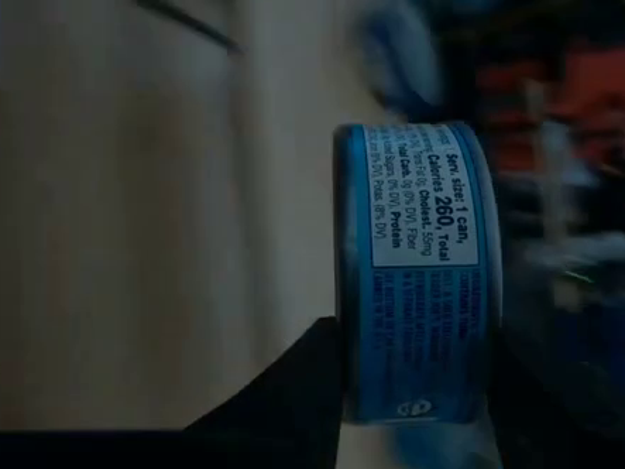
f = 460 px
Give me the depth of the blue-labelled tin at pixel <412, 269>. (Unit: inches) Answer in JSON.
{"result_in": 3.6}

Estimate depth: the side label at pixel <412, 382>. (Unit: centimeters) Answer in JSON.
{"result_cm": 9.6}

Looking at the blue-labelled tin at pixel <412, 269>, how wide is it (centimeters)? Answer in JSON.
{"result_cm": 3.4}

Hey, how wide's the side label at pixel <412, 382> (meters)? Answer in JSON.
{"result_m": 0.026}

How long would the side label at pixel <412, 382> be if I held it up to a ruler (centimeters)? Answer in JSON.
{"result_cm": 6.8}

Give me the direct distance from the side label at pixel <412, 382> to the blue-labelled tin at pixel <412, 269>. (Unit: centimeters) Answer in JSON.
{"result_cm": 2.4}

